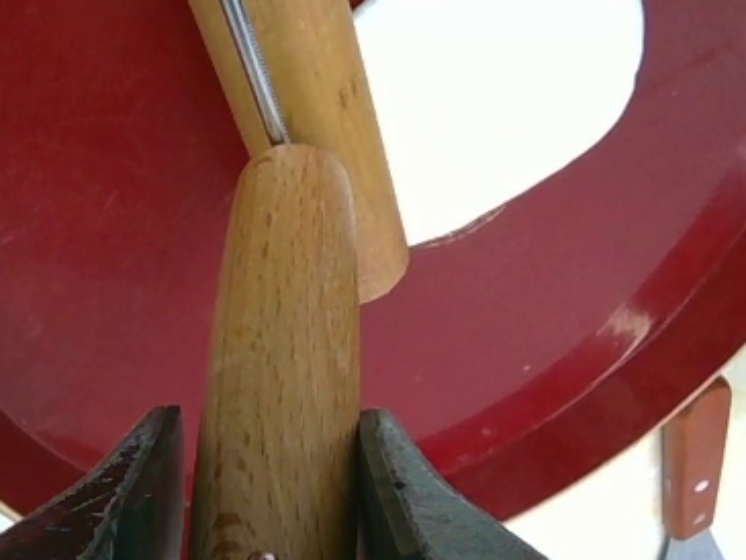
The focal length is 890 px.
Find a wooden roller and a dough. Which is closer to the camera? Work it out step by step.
Wooden roller: pixel (272, 483), depth ≈ 12.5 cm
Dough: pixel (501, 33), depth ≈ 22.1 cm
Comparison: 12.5 < 22.1
Closer: wooden roller
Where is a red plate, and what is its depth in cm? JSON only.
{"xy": [31, 146], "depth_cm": 20.0}
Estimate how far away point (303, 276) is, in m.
0.151
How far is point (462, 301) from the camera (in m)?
0.287
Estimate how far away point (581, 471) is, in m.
0.326
